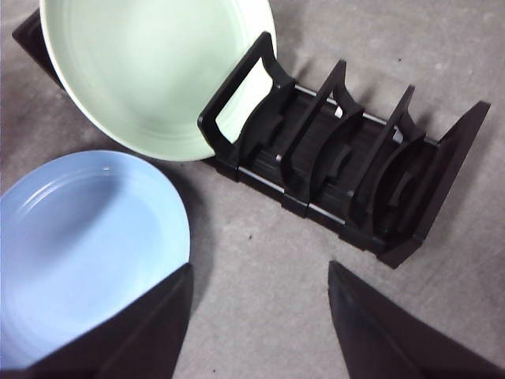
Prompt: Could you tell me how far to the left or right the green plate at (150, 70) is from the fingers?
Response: Left 9.1 centimeters.

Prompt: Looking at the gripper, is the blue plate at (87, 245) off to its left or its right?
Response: Left.

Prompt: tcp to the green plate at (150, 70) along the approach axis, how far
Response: 20.9 centimeters.

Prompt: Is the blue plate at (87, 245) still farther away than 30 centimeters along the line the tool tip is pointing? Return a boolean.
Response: False

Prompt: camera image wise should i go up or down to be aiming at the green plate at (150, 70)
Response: Up.

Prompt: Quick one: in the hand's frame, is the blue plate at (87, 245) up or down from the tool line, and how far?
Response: Down 9.0 centimeters.

